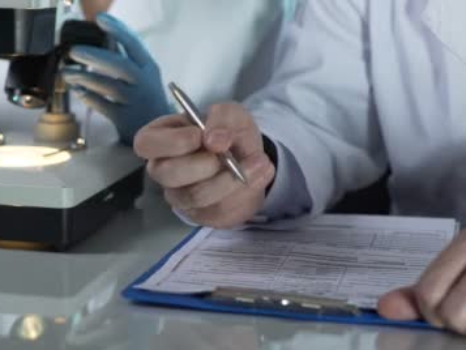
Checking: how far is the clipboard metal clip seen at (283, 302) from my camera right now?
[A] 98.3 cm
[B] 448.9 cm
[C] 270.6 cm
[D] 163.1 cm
A
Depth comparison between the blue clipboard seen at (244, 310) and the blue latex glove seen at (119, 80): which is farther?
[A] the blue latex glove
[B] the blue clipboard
A
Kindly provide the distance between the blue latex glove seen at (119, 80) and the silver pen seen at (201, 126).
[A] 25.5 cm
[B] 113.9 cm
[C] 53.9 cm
A
